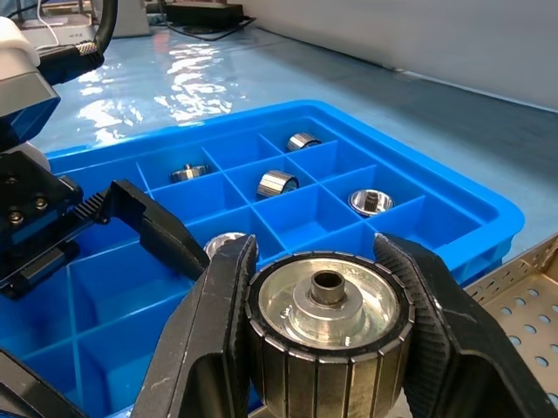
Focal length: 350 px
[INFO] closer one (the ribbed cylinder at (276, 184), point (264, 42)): ribbed cylinder at (276, 184)
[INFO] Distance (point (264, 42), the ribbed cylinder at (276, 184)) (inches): 26.6
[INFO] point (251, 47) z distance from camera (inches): 30.2
